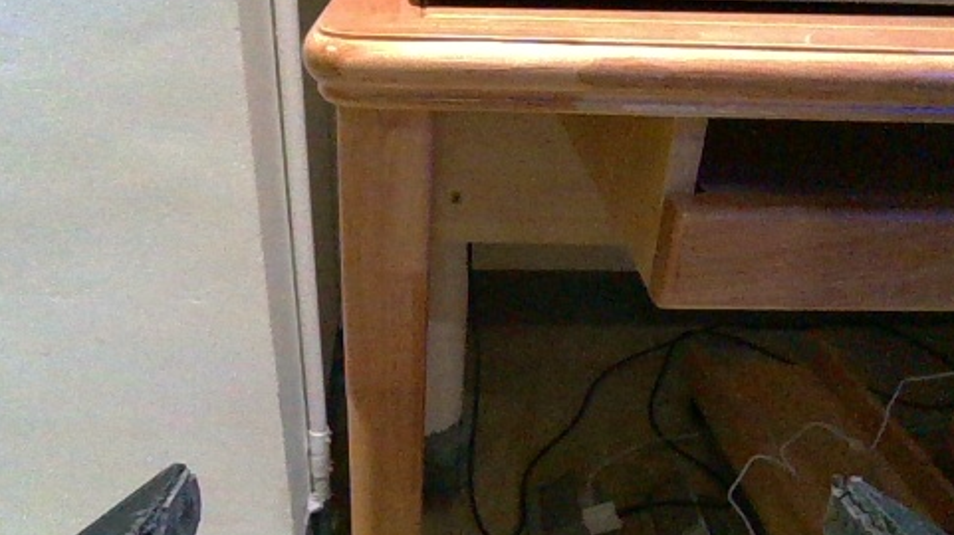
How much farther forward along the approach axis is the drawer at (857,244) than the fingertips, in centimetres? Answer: 21.8cm
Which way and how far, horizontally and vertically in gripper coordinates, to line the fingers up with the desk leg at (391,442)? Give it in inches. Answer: left 1.3in, down 6.9in
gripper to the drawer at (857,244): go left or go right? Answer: right
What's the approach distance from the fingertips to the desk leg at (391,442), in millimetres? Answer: 238mm
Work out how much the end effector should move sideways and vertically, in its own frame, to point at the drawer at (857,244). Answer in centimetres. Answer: right 16.1cm, down 5.9cm
